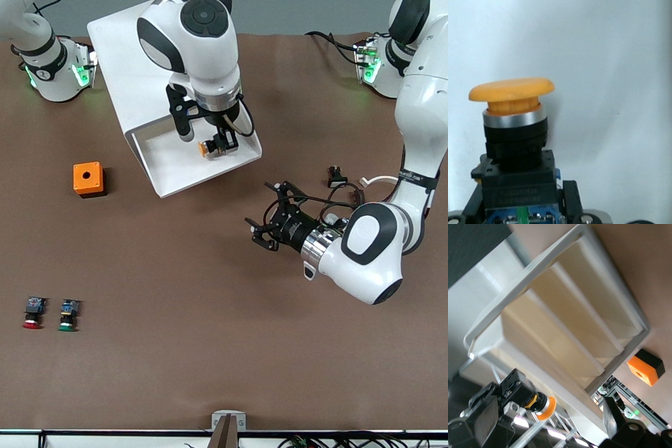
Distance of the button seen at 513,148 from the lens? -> around 13.0 cm
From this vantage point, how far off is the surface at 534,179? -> around 12.8 cm
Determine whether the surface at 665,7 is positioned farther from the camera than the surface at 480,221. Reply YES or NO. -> YES
